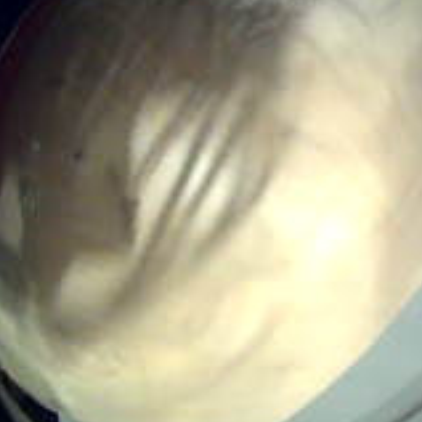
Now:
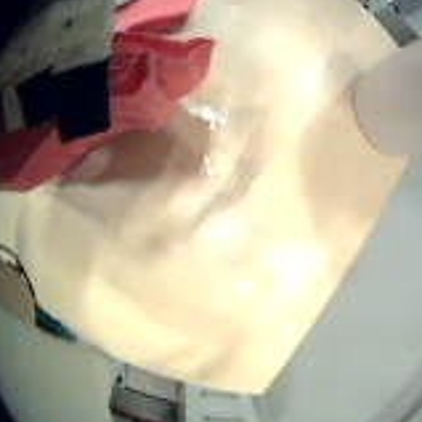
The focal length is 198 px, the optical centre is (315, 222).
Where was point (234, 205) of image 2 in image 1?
[204, 284]
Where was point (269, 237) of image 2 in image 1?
[297, 319]
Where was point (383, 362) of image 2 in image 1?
[391, 356]
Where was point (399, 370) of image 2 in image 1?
[408, 366]
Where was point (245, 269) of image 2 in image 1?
[251, 368]
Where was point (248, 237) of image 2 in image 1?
[251, 332]
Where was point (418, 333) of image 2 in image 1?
out of view
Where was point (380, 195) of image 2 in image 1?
out of view
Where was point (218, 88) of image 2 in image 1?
out of view
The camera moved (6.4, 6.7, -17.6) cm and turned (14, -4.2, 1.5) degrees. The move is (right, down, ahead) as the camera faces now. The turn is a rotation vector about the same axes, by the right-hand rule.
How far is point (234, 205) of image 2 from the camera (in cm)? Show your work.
Same point in image 1: (204, 284)
Lens distortion: too large to triangulate
Estimated depth: about 24.6 cm
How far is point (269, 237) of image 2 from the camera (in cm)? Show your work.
Same point in image 1: (297, 319)
Lens distortion: too large to triangulate
Estimated depth: about 27.6 cm
